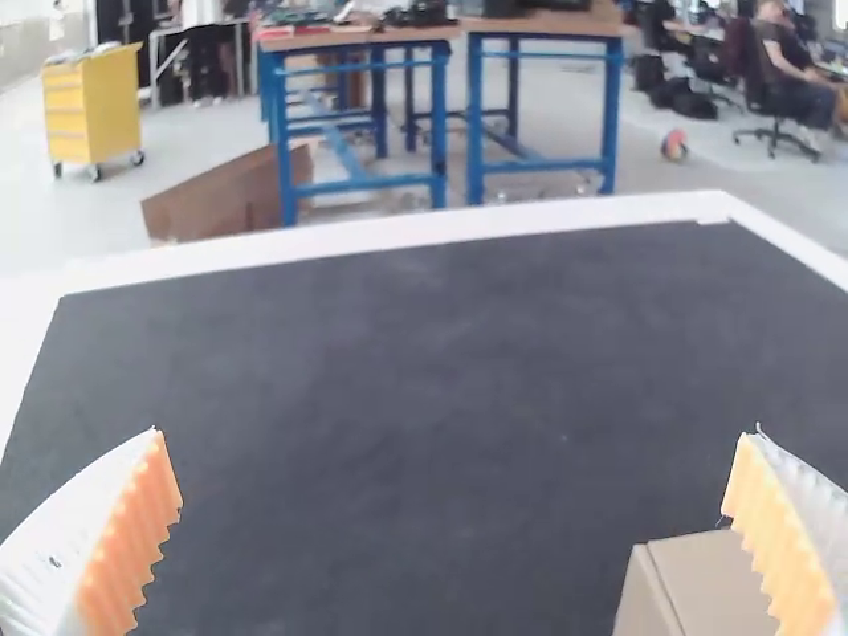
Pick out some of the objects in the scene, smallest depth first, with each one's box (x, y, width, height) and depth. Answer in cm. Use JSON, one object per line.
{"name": "brown cardboard box", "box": [613, 530, 166, 106], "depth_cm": 31.5}
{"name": "white table", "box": [0, 192, 848, 257], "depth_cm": 80.3}
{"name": "brown cardboard box", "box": [142, 140, 171, 102], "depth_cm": 269.6}
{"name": "blue metal workbench", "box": [404, 15, 220, 190], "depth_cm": 289.7}
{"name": "yellow tool cabinet", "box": [42, 44, 102, 138], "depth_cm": 364.2}
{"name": "blue metal workbench", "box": [258, 28, 202, 199], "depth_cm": 417.9}
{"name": "black office chair", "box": [733, 23, 87, 140], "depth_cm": 464.2}
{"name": "black bag", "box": [672, 93, 46, 28], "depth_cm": 516.1}
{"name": "white table", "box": [664, 21, 61, 21], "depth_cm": 523.7}
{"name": "white table", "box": [148, 19, 101, 90], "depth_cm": 534.2}
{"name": "black bag", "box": [649, 77, 43, 32], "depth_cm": 537.2}
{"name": "black office chair", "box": [689, 37, 56, 76], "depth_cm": 538.9}
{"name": "black bag", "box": [633, 54, 32, 39], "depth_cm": 546.8}

